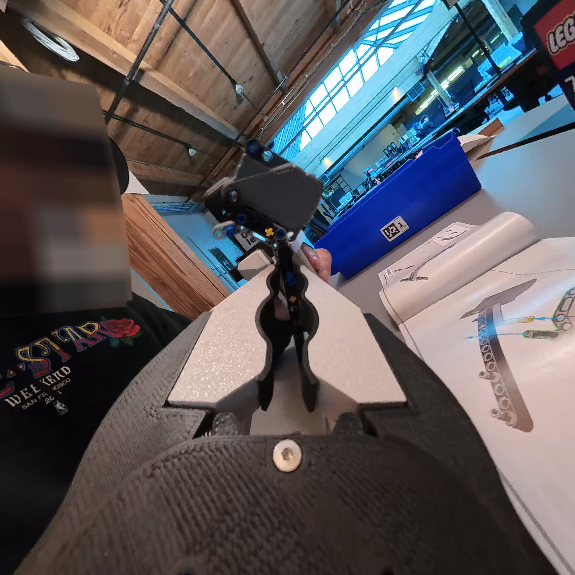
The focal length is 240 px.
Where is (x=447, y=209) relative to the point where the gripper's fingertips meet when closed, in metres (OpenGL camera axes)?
(0.269, 0.117, -0.253)

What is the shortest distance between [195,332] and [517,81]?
12.755 feet

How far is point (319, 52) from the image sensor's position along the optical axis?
14.058ft

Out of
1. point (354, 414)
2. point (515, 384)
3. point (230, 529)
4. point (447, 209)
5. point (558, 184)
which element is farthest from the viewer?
point (447, 209)

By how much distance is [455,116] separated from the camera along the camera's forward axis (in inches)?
95.45

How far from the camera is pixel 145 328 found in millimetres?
368

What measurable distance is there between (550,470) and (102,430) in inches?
5.12

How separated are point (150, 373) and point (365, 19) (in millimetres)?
6075

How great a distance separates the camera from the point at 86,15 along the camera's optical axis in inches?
80.01

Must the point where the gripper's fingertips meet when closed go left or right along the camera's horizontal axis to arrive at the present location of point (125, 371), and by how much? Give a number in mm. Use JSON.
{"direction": "left", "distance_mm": 206}

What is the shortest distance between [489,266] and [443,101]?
6.324 meters

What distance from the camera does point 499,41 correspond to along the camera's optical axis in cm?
408.8

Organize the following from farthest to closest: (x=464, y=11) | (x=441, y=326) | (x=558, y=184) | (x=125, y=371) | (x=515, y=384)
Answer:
1. (x=464, y=11)
2. (x=125, y=371)
3. (x=558, y=184)
4. (x=441, y=326)
5. (x=515, y=384)

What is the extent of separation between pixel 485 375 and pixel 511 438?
2.4cm

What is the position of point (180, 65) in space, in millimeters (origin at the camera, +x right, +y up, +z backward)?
(-1321, 2747, -2984)

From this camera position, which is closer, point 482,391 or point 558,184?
point 482,391

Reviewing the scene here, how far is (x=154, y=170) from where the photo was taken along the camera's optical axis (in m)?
3.992

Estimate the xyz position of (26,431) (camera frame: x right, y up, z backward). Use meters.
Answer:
(-0.233, -0.129, -0.216)

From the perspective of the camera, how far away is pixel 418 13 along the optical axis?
439.2 centimetres

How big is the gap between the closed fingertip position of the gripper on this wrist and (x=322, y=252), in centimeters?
10.2

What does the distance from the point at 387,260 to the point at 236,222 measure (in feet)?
1.192

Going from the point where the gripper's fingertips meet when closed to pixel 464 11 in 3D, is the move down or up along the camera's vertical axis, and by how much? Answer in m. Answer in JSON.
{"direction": "up", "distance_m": 4.737}

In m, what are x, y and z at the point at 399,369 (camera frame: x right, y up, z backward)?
(0.033, -0.025, -0.072)

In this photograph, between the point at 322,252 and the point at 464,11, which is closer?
the point at 322,252

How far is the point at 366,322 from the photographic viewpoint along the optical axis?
90 mm

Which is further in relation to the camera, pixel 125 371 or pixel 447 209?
pixel 447 209

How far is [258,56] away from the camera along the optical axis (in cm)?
371.8
